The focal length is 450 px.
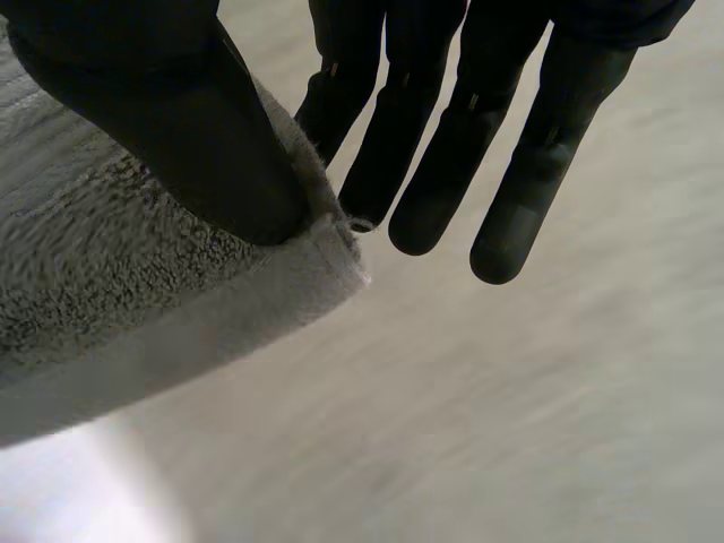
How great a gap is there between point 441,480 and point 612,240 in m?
0.393

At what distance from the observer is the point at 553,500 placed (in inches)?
23.41

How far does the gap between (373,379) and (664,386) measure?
0.386 metres

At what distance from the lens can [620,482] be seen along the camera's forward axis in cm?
59.1

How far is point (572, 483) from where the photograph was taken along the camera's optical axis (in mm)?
594

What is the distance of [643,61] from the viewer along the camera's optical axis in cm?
57.8

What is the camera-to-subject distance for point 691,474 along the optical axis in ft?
1.928

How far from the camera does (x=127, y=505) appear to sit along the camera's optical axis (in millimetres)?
518

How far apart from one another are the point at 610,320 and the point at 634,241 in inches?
4.29

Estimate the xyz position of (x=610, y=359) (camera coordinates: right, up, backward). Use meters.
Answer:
(0.335, -0.121, -0.588)

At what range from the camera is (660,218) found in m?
0.581

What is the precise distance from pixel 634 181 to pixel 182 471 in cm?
70.6

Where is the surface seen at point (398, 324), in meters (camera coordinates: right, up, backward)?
(0.054, -0.075, -0.595)

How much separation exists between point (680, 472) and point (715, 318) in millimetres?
210

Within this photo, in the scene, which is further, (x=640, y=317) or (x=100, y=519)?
(x=640, y=317)

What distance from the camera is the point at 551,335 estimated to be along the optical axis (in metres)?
0.590

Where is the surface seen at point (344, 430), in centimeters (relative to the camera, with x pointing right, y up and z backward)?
(-1.8, -21.9, -60.0)

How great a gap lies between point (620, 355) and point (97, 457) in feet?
2.183

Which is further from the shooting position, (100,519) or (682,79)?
(682,79)

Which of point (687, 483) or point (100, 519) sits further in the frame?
point (687, 483)

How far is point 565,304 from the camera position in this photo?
58.8cm
